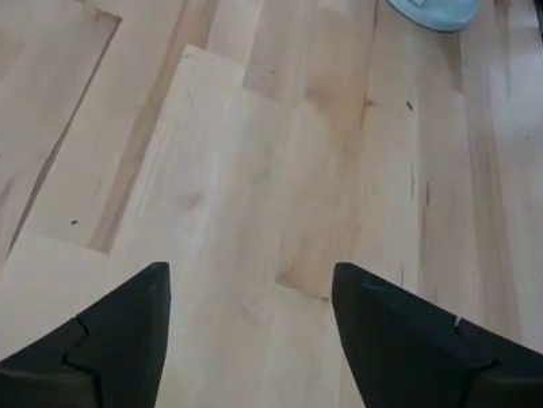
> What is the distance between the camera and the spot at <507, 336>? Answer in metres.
0.28 m.
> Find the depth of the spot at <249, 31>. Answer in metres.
0.31 m.
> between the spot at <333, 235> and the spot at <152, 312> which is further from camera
The spot at <333, 235>.
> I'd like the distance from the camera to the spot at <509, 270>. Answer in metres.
0.31 m.
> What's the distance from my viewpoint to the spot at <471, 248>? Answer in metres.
0.30 m.
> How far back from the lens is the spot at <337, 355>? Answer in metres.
0.23 m.
